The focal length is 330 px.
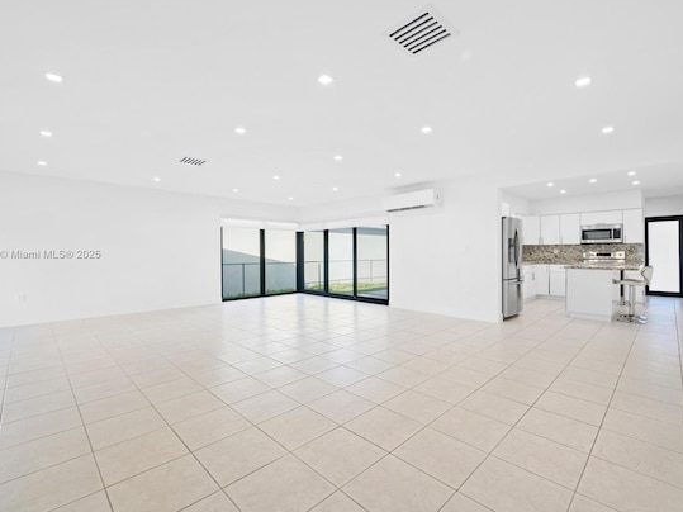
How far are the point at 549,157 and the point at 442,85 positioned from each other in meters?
3.23

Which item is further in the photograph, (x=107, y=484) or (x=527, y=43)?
(x=527, y=43)

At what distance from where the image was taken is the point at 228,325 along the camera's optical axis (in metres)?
5.94

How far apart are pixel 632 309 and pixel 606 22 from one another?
5.88 metres

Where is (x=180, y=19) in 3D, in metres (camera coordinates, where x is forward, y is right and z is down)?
(2.11, -1.04, -1.52)

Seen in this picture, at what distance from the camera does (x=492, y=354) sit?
13.4 feet

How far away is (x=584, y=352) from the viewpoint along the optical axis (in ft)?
13.5

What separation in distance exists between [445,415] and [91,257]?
7.24 meters

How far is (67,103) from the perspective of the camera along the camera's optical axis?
3260mm

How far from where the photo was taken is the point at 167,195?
25.2 feet

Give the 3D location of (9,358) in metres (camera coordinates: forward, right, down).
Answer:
(4.14, -4.16, 1.28)

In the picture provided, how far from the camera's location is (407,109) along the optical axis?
343 centimetres

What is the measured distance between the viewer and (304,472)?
1.95 m

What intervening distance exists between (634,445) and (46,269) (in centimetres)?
853

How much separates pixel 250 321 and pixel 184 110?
3936 mm

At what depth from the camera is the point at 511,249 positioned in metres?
6.21

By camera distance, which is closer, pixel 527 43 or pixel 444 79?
pixel 527 43

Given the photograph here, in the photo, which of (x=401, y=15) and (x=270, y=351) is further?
(x=270, y=351)

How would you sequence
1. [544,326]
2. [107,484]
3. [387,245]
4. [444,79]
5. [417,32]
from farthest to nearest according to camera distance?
[387,245] → [544,326] → [444,79] → [417,32] → [107,484]

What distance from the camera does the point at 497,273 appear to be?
19.6 ft

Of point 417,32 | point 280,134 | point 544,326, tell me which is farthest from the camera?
point 544,326

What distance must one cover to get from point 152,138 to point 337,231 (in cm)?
595

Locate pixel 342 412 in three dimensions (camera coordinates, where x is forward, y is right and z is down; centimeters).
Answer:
(267, 1, 127)
